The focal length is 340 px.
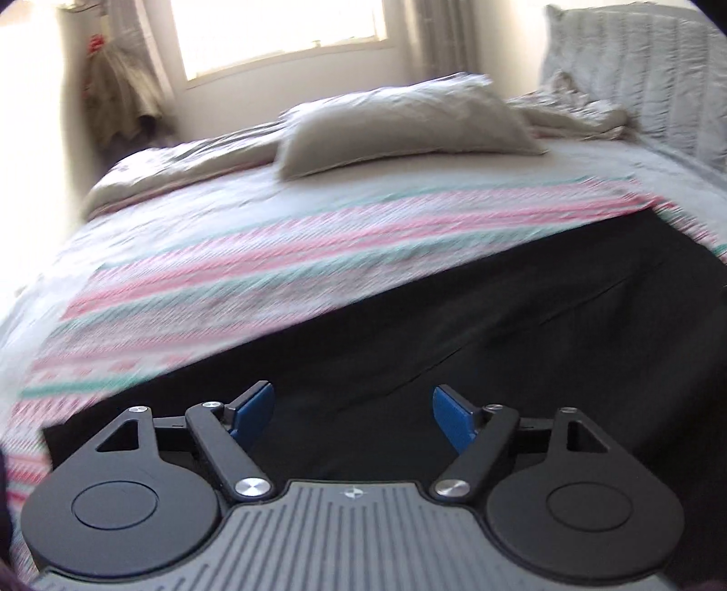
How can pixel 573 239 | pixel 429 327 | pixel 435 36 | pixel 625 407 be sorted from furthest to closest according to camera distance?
1. pixel 435 36
2. pixel 573 239
3. pixel 429 327
4. pixel 625 407

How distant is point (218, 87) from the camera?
1.793 meters

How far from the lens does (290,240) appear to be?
0.451 meters

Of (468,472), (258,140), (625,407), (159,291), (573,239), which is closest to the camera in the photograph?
(468,472)

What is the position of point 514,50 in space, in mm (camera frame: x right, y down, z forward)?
(1013, -1639, 1480)

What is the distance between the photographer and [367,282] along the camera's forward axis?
1.144 ft

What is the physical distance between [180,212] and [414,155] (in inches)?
21.45

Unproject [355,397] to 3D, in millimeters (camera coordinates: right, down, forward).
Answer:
(1, 61, 237)

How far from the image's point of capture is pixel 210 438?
79 mm

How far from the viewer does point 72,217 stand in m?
1.358

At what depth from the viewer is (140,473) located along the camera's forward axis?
57 millimetres

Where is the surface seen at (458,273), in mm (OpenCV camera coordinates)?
(106, -37, 328)

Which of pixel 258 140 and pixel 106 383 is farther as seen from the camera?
pixel 258 140

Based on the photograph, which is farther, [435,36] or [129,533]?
[435,36]

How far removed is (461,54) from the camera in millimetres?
1810

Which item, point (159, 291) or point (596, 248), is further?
point (159, 291)

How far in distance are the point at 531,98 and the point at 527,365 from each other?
1.511m

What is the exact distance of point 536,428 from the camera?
0.276 ft

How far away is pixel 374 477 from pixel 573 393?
15.0 cm

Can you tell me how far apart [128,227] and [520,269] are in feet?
2.690

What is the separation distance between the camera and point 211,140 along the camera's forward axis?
43.65 inches

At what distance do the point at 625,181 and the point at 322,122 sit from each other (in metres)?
0.701

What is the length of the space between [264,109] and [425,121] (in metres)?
1.737
